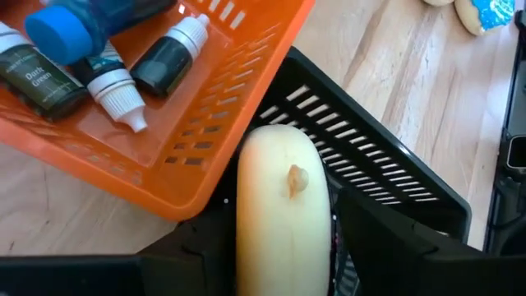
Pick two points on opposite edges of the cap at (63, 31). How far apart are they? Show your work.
Actual size ≈ 1.7 cm
Opposite edges: (39, 48), (80, 20)
Size in the image = √((80 - 39)² + (48 - 20)²) = 50 px
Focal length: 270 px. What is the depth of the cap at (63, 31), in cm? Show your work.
Distance = focal length × actual size / size in the image = 270 × 1.7 / 50 = 9.2 cm
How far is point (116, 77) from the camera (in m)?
0.108
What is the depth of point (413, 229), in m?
0.070
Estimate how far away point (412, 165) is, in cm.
12.4
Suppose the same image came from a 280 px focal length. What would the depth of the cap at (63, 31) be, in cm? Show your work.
Distance = focal length × actual size / size in the image = 280 × 1.7 / 50 = 9.5 cm
